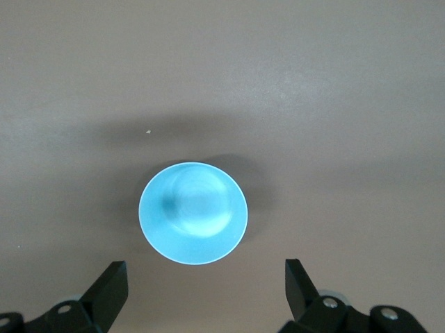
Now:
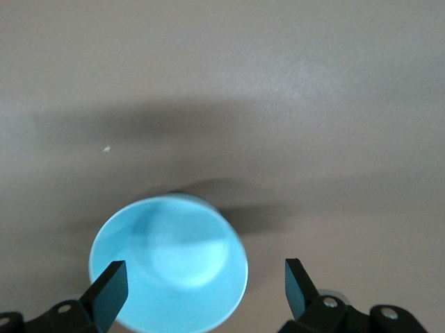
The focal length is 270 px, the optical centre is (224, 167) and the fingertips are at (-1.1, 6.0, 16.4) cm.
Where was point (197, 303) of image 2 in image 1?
[209, 246]
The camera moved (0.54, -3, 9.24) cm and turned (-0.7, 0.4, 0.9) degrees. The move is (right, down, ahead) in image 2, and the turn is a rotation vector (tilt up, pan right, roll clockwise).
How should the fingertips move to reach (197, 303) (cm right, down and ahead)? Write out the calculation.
Match in image 1: (209, 246)
Lens distortion: small
With the camera's turn undone = (209, 246) rotated by (0.7, -0.4, -0.9) degrees = (208, 243)
Disparity in y = 243 - 303 = -60 px
Pixels from centre = 243 - 167 = 76 px
Depth = (focal length · move down - pixels from centre · move ahead) / disparity = (270 · (-3) - 76 · 9.24) / (-60) = (-810 - 702.24) / (-60) = -1512.24 / (-60) = 25.2 cm
Right of the camera = (x - centre x) · depth / focal length = (197 - 224) · 25.2 / 270 = -2.5 cm
Down from the camera = (y - centre y) · depth / focal length = (303 - 167) · 25.2 / 270 = 12.7 cm
Offset = (right, down, depth) - fingertips = (-2.5, 12.7, 25.2) - (-1.1, 6.0, 16.4) = (-1.4, 6.7, 8.8) cm
Between the fingers? no
